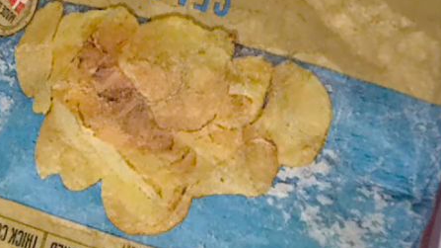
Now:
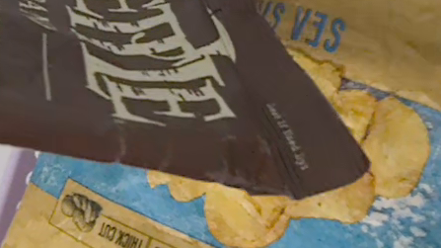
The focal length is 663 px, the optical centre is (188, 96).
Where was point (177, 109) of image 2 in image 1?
moved
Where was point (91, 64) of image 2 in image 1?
moved
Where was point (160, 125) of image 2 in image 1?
moved
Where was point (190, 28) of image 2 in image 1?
moved
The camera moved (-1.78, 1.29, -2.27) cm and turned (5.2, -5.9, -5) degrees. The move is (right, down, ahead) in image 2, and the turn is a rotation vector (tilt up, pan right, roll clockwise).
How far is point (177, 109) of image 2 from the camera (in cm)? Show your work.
Same point in image 1: it moved, so can't triangulate
Estimated depth ≈ 17.9 cm
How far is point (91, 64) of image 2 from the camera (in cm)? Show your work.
Same point in image 1: it moved, so can't triangulate
Estimated depth ≈ 17.7 cm
